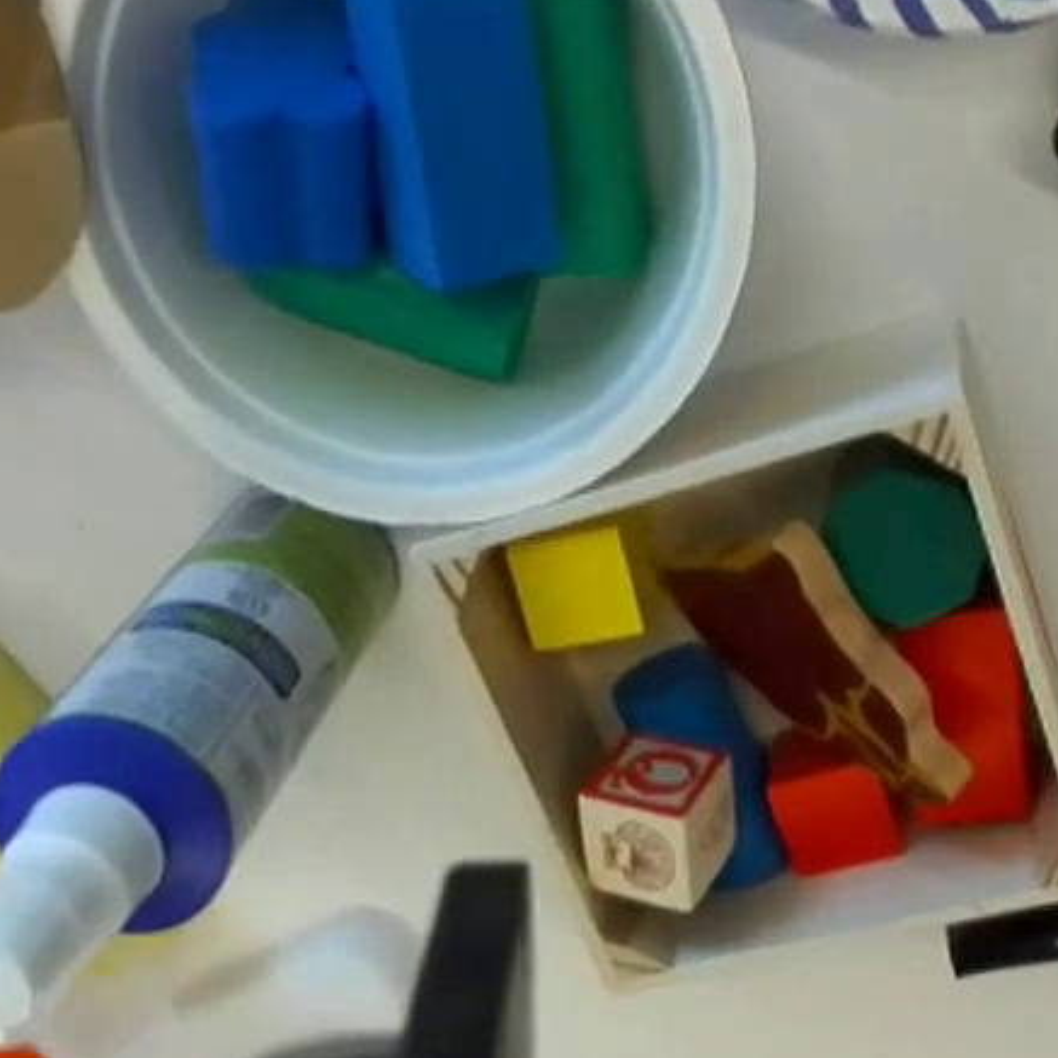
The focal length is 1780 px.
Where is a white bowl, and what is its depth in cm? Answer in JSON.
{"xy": [393, 441], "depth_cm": 40.5}
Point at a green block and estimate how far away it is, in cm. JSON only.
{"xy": [575, 1], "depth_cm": 35.0}
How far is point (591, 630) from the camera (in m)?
0.43
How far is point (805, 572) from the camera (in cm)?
41.9
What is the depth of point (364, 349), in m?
0.42
